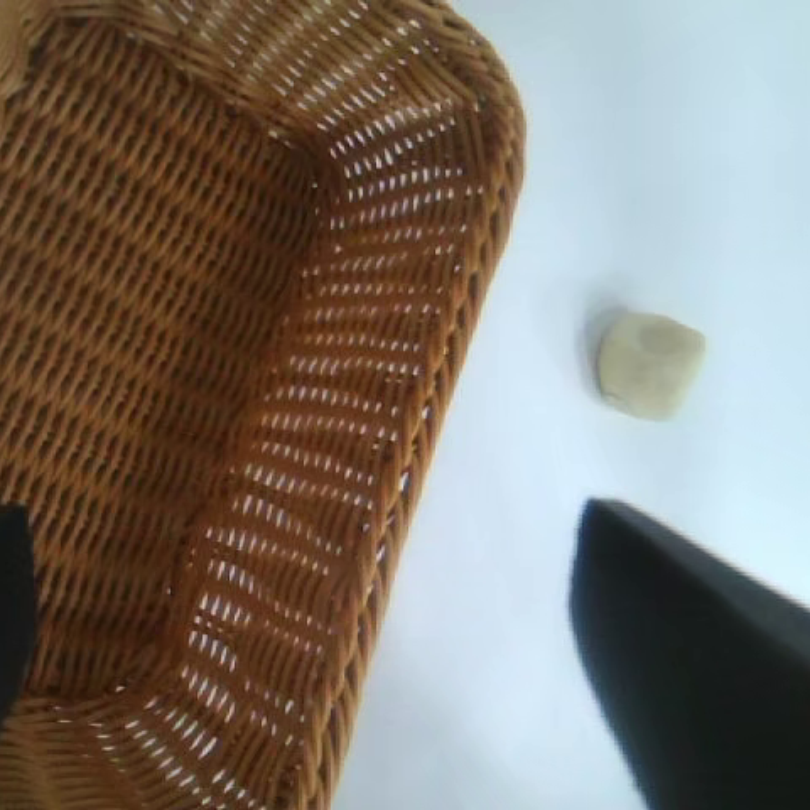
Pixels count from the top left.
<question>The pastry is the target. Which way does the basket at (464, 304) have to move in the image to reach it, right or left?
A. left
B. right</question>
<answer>B</answer>
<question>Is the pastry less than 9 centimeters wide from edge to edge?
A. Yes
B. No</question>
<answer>A</answer>
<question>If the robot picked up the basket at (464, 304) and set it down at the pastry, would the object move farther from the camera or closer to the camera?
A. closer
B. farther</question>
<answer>B</answer>
